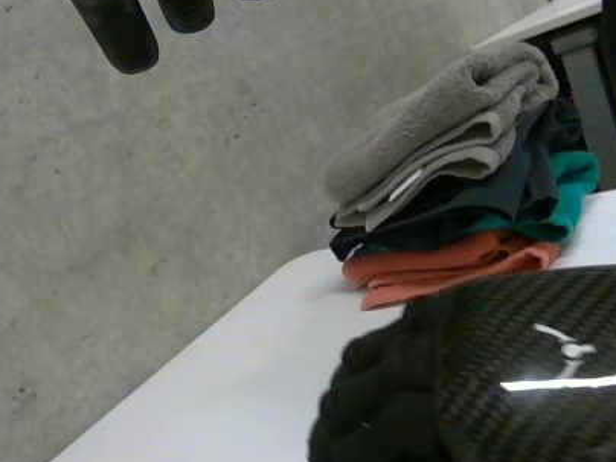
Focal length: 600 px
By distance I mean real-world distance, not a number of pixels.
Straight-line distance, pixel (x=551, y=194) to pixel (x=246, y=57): 59.7 cm.
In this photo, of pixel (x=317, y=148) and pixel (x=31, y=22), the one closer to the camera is pixel (x=31, y=22).
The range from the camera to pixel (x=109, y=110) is 76.0 cm.
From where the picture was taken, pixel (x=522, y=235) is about 55.8 cm away.
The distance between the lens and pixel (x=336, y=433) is 20.7 cm.
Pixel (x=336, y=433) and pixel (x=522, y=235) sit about 40.7 cm from each other.
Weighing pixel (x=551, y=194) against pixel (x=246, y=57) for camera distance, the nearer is pixel (x=551, y=194).
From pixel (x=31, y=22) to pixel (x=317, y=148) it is 50.1 cm.
